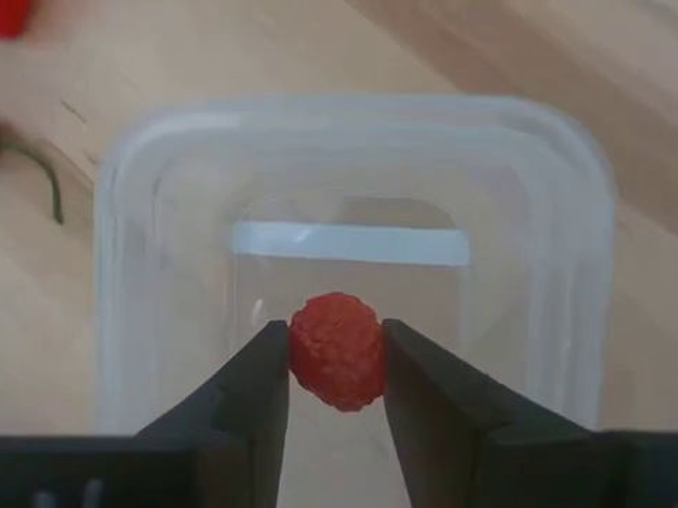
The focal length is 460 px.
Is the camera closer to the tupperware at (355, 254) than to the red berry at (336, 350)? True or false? False.
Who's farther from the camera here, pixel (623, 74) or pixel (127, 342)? pixel (127, 342)
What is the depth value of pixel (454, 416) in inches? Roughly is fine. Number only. 3
